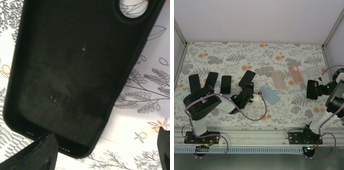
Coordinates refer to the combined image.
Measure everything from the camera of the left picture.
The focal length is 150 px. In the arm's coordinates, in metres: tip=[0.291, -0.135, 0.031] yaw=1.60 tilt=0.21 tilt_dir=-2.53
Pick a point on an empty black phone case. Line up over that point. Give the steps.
Empty black phone case: pixel (70, 71)
Where the gripper would land: (114, 121)
Offset right in the image ≈ -0.031 m
Offset up in the image ≈ 0.040 m
Image right, in the arm's axes = (cos(yaw), sin(yaw)) = (cos(1.60), sin(1.60)) = (-0.029, 1.000)
Image up, in the arm's axes = (-sin(yaw), cos(yaw)) = (-1.000, -0.029)
Move = offset right × image right + offset up × image up = -0.031 × (-0.029, 1.000) + 0.040 × (-1.000, -0.029) = (-0.039, -0.032) m
New position = tip + move = (0.291, -0.135) + (-0.039, -0.032) = (0.252, -0.167) m
Distance to move = √((-0.039)² + (-0.032)²) = 0.050 m
Lined up to begin with (within 0.02 m)? 0.050 ≥ 0.02, so no
